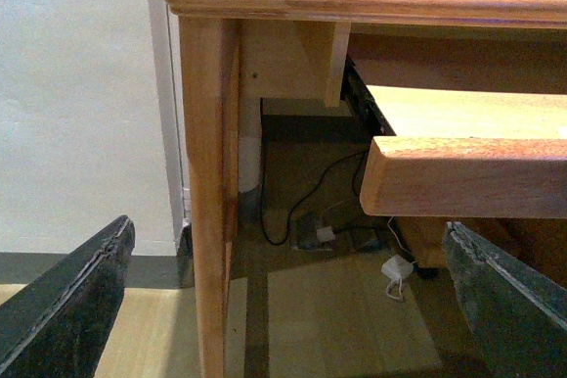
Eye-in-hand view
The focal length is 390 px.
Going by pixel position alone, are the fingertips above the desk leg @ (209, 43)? no
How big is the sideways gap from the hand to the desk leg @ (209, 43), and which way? 0.046m left
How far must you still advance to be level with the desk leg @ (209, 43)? 0.259m
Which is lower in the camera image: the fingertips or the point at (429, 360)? the point at (429, 360)
